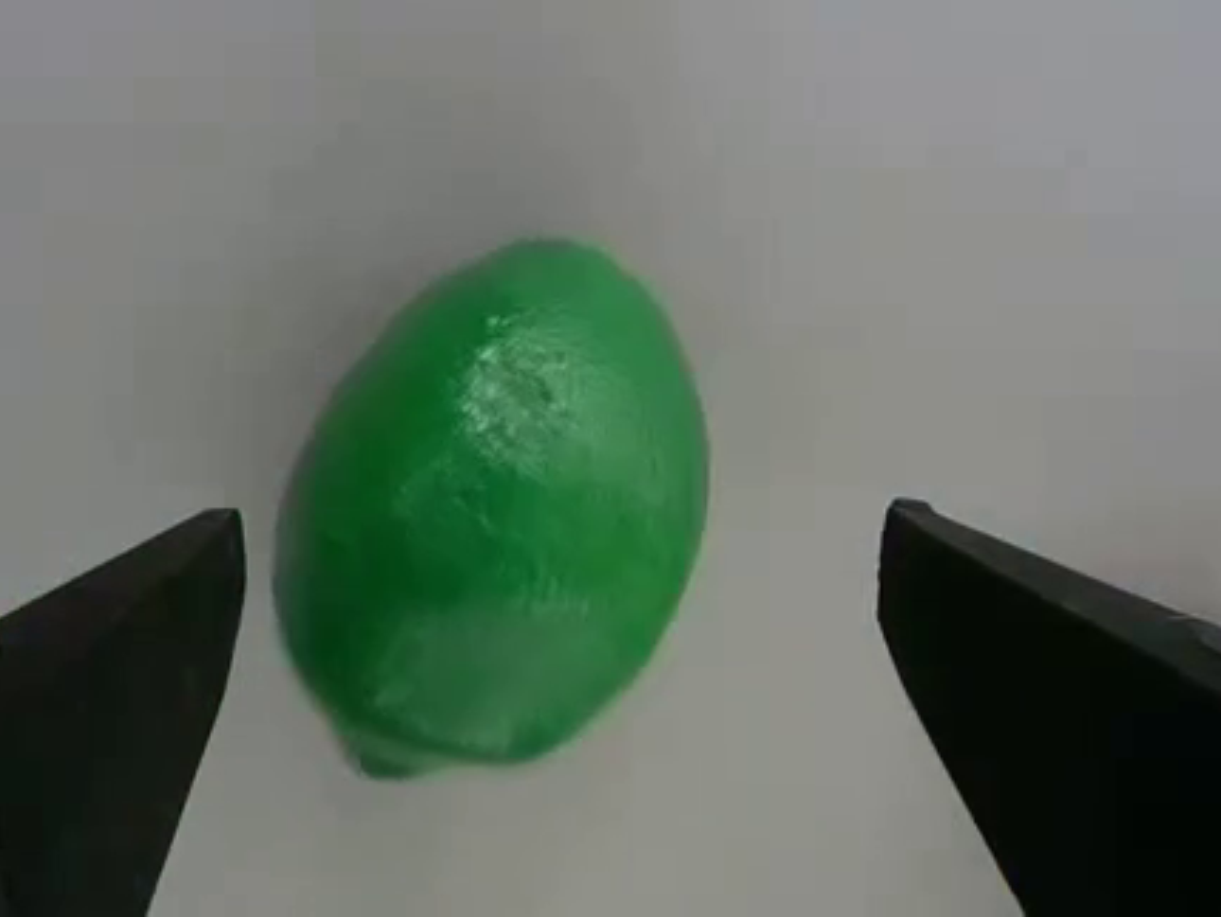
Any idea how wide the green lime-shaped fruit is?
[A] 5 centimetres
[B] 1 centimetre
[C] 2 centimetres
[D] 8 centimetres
[D]
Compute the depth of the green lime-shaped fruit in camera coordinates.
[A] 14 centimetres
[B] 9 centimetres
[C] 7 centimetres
[A]
